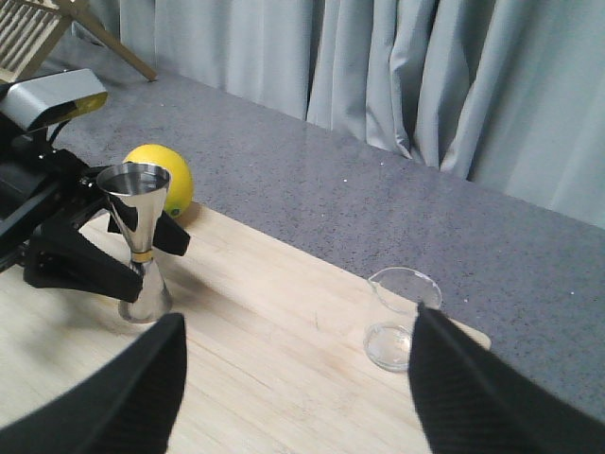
- With x right, y up, z backward as the camera axes, give the position of the lemon relative to the gripper's fingertips in cm.
= (-15.3, 9.4, -33.6)
- Using the camera's axis convention (x right, y up, z backward), give the vector in cm that goes from the gripper's fingertips to the jigger.
= (-11.6, 5.2, -19.8)
